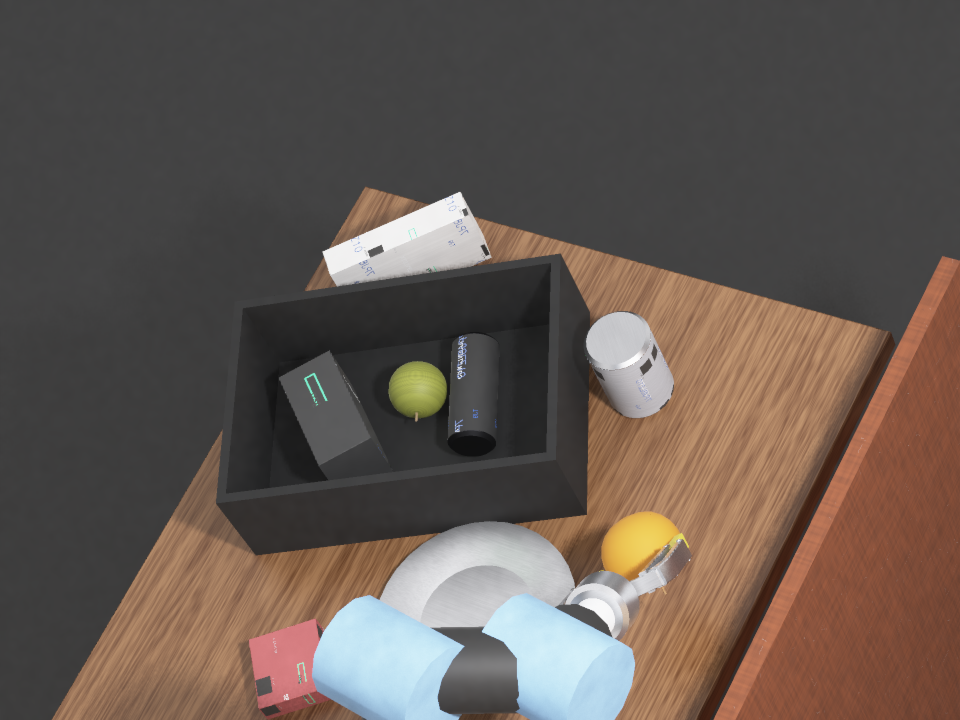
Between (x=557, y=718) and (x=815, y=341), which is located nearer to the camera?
(x=557, y=718)

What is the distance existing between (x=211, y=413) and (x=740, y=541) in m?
1.301

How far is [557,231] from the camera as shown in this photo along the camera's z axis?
4.166m

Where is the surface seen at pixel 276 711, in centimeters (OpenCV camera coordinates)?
(-21.6, 37.4, 311.1)

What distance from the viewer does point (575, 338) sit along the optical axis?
319.4cm

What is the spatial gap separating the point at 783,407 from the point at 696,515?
15.3 cm

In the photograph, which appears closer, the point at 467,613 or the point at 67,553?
the point at 467,613

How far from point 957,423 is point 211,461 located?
2.775 ft

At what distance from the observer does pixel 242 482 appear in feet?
10.496

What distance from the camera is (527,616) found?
2.629 meters

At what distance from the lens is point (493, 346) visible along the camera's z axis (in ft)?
10.634

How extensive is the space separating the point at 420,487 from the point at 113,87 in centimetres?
166.1

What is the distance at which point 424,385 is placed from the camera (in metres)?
3.216

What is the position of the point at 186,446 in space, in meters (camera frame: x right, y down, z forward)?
(-0.417, 0.123, 4.164)

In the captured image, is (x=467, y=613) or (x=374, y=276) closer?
(x=467, y=613)

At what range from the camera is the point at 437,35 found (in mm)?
4430

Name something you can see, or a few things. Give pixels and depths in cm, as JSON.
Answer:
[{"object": "can", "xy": [629, 364], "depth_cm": 309.2}]

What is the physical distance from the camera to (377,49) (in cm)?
445.2
